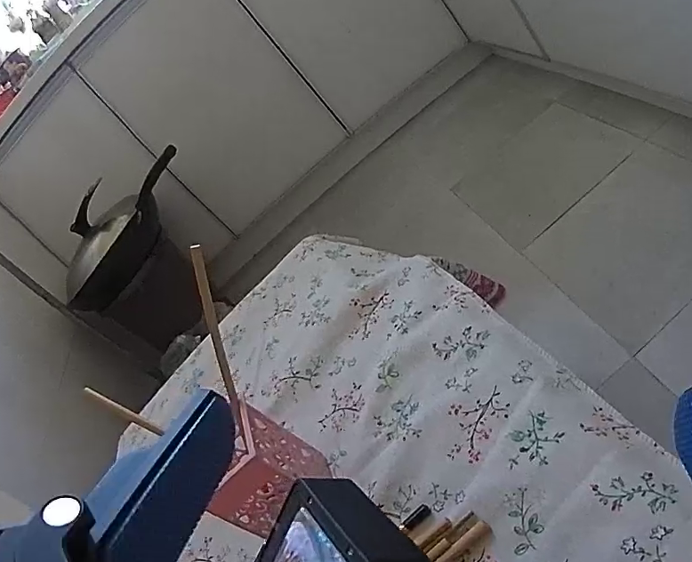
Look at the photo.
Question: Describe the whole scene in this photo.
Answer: A table covered with a flower-patterned cloth stands on a tiled floor near pale cabinets. On it are a pink openwork holder and some thin wooden sticks, with a blue gripper and a dark device in the foreground. A dark pan with a handle sits by the cabinets.

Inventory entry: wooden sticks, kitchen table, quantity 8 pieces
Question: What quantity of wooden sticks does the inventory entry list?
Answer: The entry lists 8 pieces.

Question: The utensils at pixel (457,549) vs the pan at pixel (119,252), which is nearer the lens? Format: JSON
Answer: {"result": "utensils"}

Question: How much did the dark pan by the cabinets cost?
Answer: The photo can't show what the pan cost.

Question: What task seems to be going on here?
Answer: Putting wooden sticks into a holder

